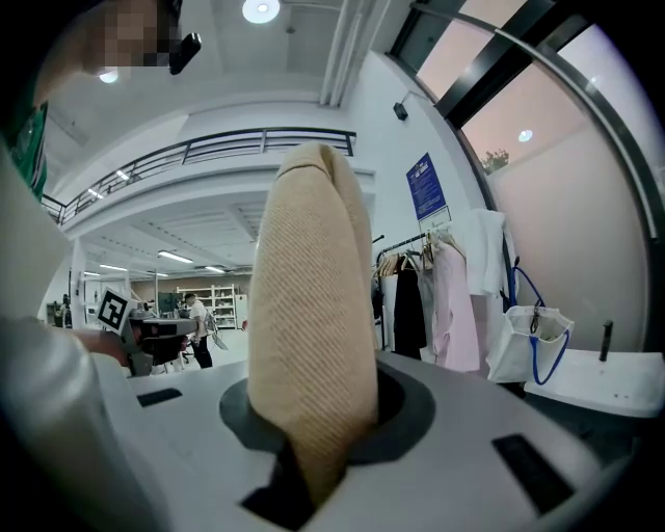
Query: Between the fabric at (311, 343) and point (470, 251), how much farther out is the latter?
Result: 52.1 cm
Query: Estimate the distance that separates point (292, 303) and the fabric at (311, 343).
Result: 1.9 cm
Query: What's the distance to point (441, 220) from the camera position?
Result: 91.5 cm
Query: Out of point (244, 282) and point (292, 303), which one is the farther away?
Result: point (244, 282)
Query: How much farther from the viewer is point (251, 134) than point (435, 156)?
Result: 92.9 cm
